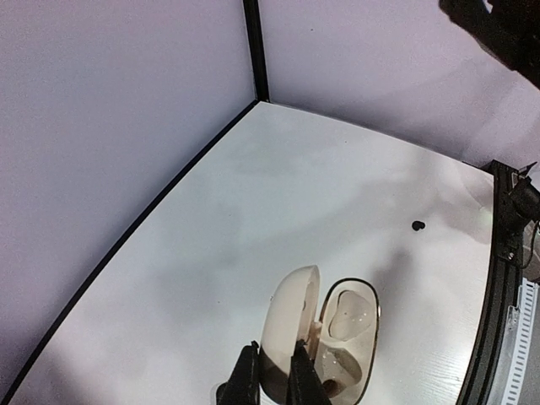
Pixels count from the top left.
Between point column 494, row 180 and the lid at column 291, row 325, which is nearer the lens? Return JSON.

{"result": "lid at column 291, row 325"}

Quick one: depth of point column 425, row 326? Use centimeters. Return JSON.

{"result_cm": 40.0}

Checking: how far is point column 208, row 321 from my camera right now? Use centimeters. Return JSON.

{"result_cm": 46.0}

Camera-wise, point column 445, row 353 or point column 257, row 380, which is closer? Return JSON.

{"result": "point column 257, row 380"}

